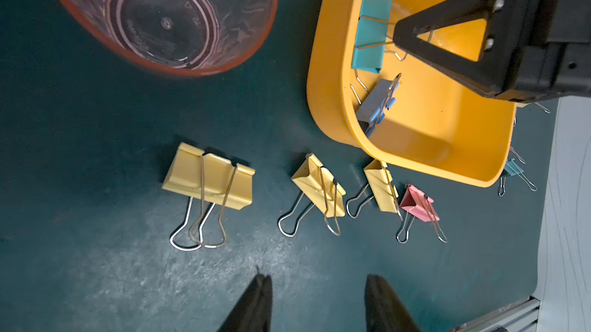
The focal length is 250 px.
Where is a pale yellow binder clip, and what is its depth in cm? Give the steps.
Position in the image: (197, 168)
Endpoints: (185, 250), (221, 157)
Size in the image = sqrt((221 - 185)^2 + (250 - 157)^2) = 100 px
Real size: about 6.2 cm
Distance from the camera = focal length * real size / size in the image = 250 * 6.2 / 100 = 15.5 cm
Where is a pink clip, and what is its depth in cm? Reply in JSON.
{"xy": [414, 202], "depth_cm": 28.1}
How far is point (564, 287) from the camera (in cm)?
56.2
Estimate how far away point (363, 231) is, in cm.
25.4
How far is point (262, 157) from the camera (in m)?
0.190
